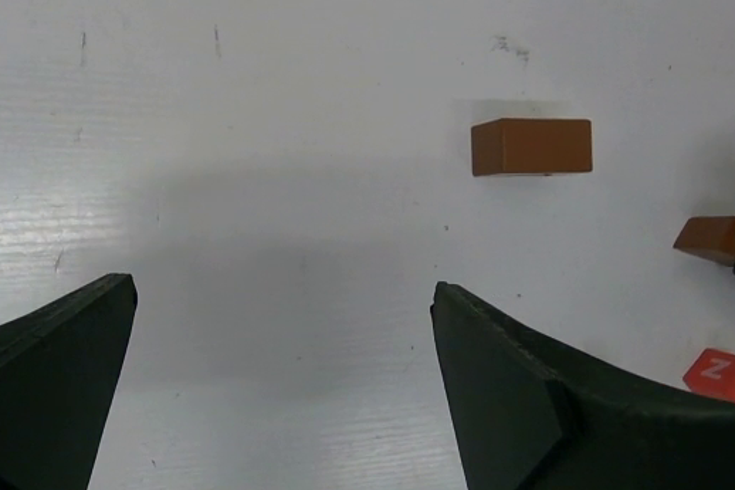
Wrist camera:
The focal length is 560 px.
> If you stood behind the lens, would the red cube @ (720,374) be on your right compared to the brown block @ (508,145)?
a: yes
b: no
a
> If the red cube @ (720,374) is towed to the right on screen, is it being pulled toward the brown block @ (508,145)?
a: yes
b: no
b
